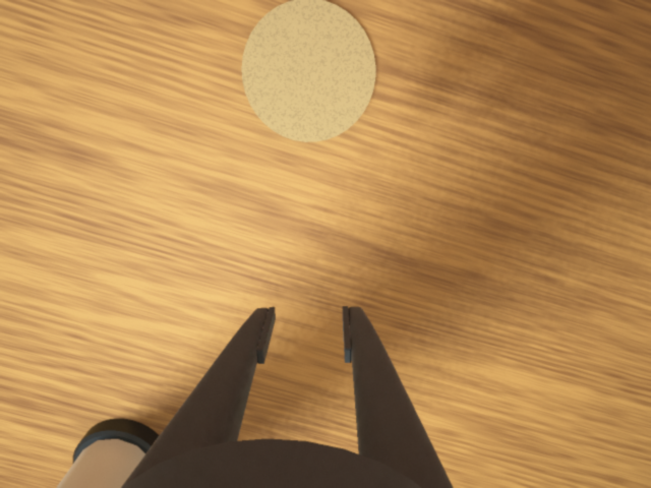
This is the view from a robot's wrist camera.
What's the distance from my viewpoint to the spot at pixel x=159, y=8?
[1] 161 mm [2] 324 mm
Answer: 2
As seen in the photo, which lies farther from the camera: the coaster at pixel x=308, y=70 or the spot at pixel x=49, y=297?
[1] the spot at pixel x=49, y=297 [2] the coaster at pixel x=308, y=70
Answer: 1
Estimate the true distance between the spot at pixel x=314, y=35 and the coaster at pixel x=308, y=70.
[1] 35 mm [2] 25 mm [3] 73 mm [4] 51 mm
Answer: 2
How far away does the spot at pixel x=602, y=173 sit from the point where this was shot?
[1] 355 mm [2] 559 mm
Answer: 1
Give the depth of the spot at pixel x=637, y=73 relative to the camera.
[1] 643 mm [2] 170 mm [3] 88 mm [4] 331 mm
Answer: 4
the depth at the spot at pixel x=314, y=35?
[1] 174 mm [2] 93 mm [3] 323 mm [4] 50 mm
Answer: 3
